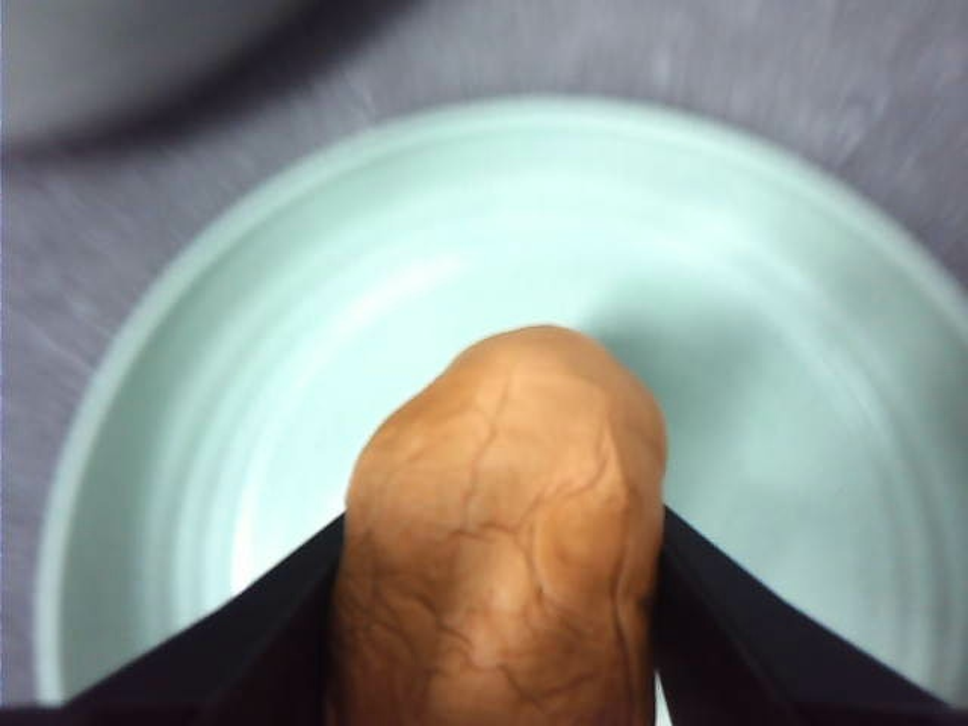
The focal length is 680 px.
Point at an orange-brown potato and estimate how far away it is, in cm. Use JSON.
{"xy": [495, 581], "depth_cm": 8.2}
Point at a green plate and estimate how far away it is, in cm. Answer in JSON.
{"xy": [794, 333], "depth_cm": 15.2}
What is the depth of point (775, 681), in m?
0.07
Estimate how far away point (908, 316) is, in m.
0.14
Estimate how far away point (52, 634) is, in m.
0.14
